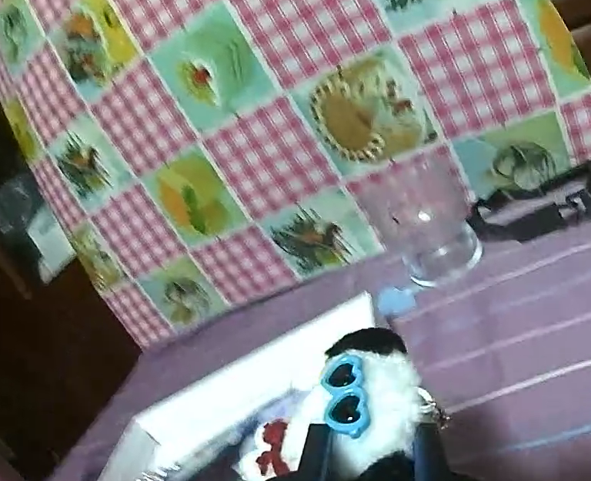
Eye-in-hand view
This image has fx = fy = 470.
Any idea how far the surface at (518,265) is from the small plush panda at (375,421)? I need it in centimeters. 28.2
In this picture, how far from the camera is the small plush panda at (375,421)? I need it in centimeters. 10.5
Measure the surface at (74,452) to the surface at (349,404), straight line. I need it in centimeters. 65.3
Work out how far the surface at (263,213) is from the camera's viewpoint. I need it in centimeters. 57.3
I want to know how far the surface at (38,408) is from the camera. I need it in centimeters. 110.4
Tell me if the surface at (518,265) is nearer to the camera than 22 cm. Nope
